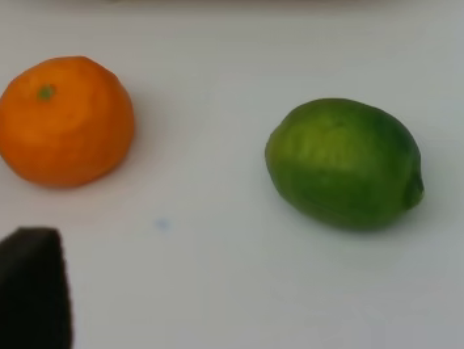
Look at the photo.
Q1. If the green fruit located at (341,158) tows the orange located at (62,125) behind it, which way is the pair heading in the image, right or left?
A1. Right.

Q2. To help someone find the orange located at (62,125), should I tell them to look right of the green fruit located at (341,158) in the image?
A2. No.

